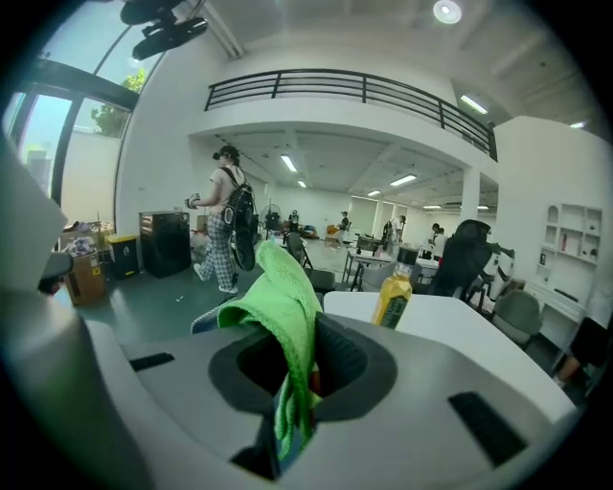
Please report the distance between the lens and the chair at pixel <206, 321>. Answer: Roughly 11.4 in.
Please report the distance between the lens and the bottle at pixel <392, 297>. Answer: Roughly 8.6 in.
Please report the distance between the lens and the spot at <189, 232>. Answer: Roughly 70.3 in.
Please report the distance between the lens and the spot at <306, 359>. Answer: Roughly 3.3 in.
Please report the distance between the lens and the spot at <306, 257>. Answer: Roughly 60.5 in.
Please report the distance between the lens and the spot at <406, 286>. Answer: Roughly 8.4 in.
